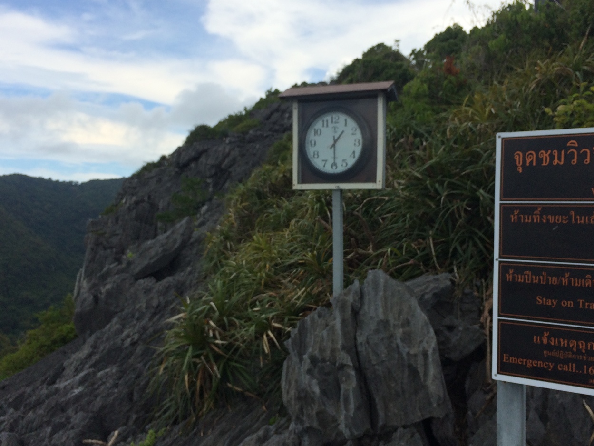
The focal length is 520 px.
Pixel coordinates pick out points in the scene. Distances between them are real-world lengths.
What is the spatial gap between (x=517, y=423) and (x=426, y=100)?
6084mm

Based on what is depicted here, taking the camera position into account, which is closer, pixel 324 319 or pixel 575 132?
pixel 575 132

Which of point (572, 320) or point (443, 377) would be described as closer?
point (572, 320)

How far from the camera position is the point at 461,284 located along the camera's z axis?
4653 mm

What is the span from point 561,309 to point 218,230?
747 cm

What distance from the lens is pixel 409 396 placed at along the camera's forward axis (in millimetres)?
3739

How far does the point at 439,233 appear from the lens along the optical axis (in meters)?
5.26

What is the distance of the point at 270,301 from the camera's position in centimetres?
583

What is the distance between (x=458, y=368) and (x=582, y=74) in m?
4.21

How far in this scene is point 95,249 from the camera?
19.8 m

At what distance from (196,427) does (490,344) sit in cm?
305

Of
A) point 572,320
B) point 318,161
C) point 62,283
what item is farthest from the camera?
point 62,283

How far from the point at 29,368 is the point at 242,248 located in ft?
27.7

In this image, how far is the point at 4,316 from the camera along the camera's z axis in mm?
51706

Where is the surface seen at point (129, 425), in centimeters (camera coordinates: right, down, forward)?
(-192, 232, 601)

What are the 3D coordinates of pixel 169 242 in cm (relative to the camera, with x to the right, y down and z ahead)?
(-259, 40, 1066)

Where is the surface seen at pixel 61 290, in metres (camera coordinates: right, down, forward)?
(-25.14, 7.22, 56.33)

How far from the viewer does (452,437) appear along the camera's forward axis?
393cm

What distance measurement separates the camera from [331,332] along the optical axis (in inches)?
161

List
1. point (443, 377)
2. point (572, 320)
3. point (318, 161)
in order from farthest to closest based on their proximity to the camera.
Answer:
point (318, 161) > point (443, 377) > point (572, 320)

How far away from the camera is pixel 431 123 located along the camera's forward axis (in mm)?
7361

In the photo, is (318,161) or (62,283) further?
(62,283)

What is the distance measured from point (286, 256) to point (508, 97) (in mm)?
3392
